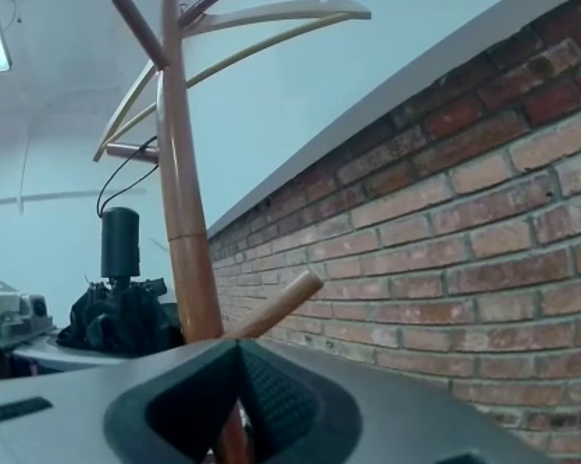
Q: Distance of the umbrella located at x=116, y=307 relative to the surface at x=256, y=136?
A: about 59.2 centimetres
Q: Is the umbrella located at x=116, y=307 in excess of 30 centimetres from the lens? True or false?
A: false
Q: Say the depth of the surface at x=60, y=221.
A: about 113.1 centimetres
